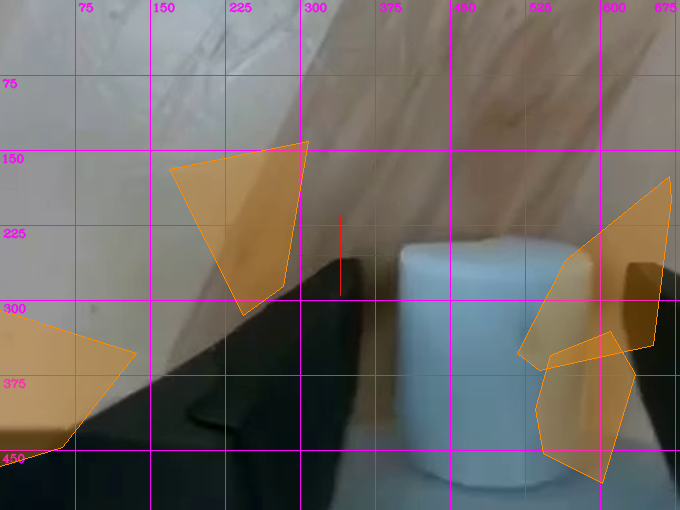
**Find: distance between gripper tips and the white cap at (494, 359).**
2.1 centimetres.

